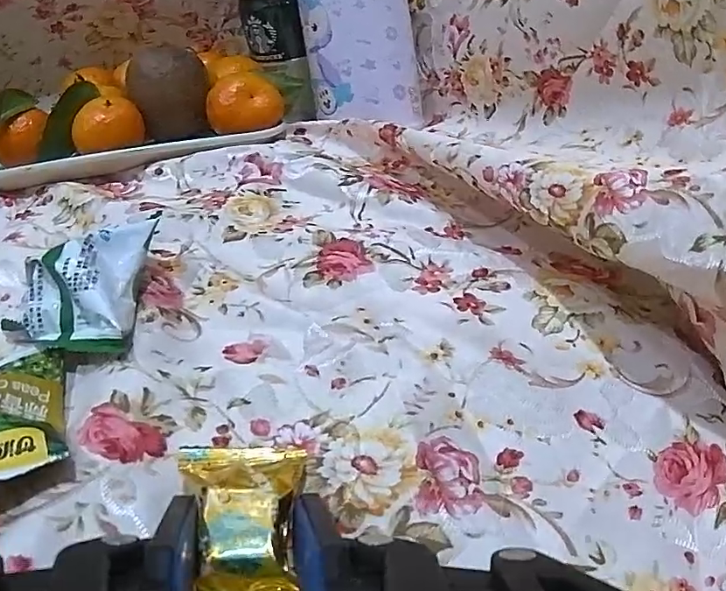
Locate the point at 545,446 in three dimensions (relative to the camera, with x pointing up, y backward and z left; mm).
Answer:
(-44, -187, -56)

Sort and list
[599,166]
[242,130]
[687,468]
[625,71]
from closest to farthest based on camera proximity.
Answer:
1. [687,468]
2. [599,166]
3. [625,71]
4. [242,130]

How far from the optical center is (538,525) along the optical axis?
16.3cm

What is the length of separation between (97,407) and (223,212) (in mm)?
128

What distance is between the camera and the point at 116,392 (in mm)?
195

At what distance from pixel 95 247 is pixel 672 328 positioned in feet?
0.70

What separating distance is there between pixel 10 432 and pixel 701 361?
0.23m

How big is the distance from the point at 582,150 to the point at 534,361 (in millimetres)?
101

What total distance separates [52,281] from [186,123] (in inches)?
6.76

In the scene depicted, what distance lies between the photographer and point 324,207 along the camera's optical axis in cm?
29.9

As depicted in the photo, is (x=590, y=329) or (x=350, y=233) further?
(x=350, y=233)

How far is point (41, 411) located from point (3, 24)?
33.9 cm

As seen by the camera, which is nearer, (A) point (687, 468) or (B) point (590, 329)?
(A) point (687, 468)

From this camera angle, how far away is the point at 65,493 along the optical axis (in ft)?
0.54

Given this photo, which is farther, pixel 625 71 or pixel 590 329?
pixel 625 71

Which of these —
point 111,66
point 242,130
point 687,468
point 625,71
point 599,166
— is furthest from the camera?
point 111,66

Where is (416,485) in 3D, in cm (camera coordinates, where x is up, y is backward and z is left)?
(-5.2, -17.5, -1.6)

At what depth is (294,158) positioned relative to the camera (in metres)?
0.33

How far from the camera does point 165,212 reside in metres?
0.29

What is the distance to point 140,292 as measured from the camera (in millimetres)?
241

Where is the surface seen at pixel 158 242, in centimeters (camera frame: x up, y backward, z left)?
(2.3, -27.1, 8.7)

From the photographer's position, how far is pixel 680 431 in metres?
0.19

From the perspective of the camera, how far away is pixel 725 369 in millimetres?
187
